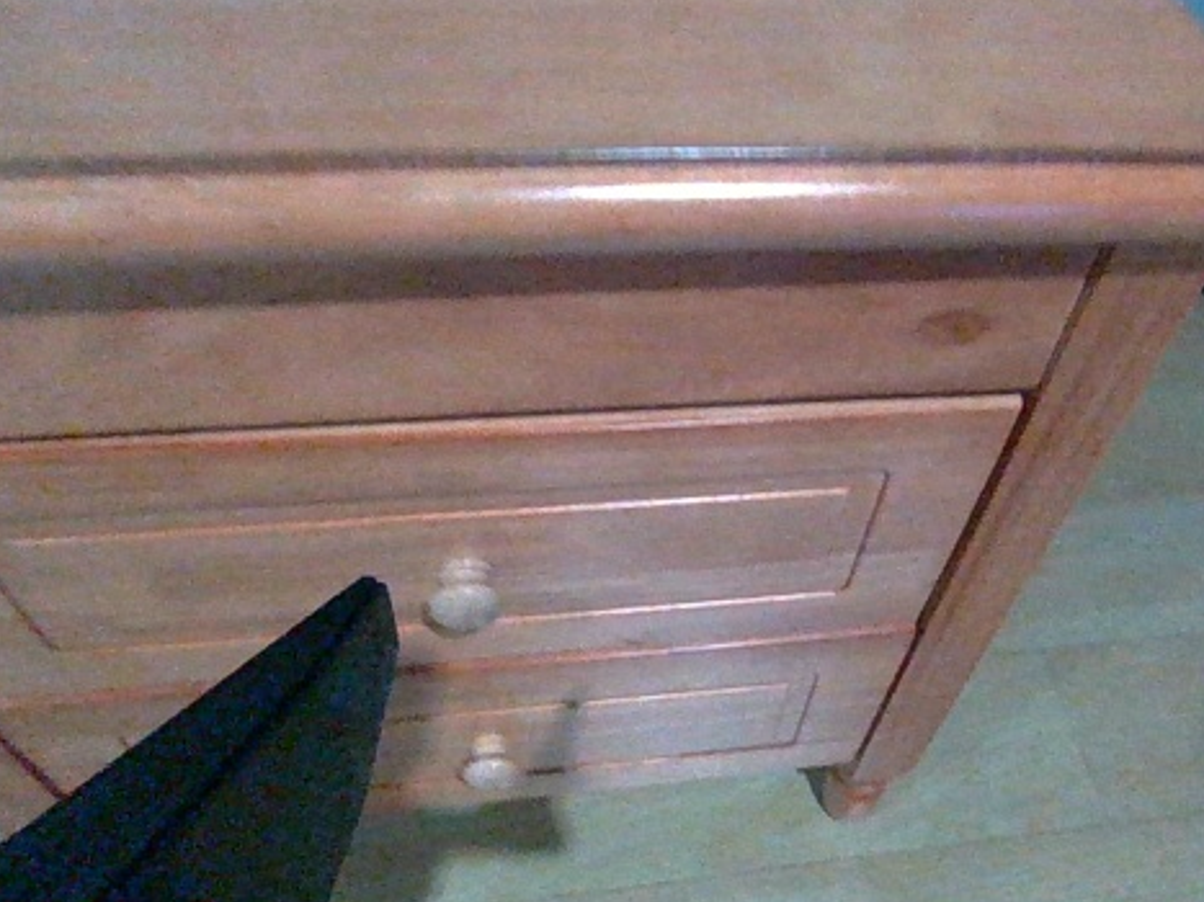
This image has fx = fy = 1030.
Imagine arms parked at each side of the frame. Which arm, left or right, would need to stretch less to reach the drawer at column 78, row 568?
left
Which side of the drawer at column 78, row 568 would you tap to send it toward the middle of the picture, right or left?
left
